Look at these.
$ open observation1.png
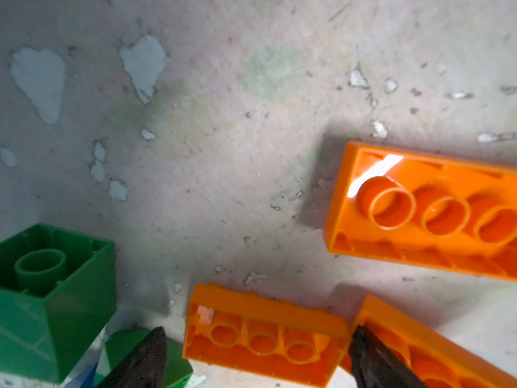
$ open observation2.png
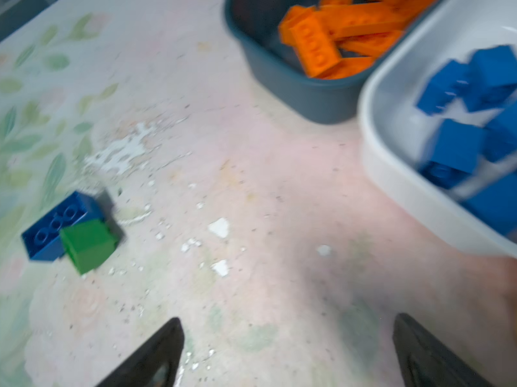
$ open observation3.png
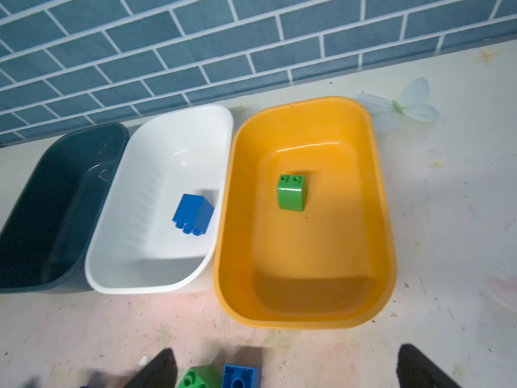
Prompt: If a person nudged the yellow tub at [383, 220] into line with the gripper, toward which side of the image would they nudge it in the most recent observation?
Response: left

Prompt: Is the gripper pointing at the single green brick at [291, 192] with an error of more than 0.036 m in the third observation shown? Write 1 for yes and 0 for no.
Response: 0

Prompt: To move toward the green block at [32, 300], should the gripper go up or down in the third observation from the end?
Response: up

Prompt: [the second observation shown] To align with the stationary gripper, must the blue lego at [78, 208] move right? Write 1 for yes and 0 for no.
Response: 1

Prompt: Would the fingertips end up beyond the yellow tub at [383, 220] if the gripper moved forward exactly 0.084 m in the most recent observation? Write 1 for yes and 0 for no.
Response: 0

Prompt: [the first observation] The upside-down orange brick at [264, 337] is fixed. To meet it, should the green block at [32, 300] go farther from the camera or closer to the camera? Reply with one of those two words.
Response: farther

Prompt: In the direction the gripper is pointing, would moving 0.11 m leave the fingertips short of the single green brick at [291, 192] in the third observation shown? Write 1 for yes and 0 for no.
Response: 1

